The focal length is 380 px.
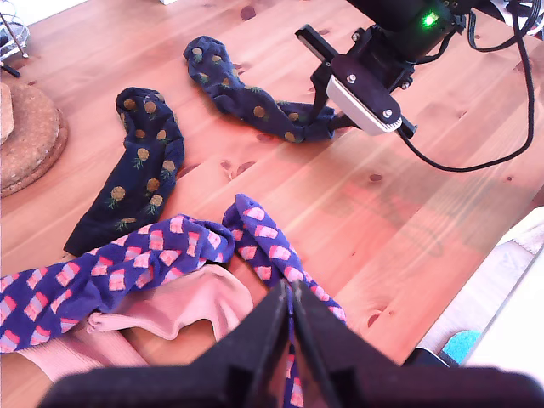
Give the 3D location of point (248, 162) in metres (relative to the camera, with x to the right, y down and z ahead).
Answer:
(-0.037, -0.058, 0.489)

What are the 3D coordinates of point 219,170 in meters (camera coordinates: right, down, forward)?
(-0.073, -0.048, 0.482)

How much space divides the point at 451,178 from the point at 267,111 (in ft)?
0.817

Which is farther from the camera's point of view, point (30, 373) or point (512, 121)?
point (512, 121)

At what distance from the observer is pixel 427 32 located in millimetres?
336

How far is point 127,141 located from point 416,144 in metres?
0.369

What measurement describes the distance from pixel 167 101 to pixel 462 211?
41.6 cm

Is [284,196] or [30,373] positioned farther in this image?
[284,196]

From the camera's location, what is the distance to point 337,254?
423mm

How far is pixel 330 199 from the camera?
46.1 centimetres

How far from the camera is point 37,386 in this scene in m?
0.347

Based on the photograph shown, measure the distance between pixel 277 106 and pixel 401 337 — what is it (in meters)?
0.315

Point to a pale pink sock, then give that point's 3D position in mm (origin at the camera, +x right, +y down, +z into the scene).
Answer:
(171, 310), at (-105, 100, 379)

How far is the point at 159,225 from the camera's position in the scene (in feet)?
1.301

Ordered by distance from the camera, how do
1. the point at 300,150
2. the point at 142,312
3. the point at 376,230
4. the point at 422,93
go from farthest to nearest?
1. the point at 422,93
2. the point at 300,150
3. the point at 376,230
4. the point at 142,312

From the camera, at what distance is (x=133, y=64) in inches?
23.12

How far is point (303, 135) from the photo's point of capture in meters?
0.495

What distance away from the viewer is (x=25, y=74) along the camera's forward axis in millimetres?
571
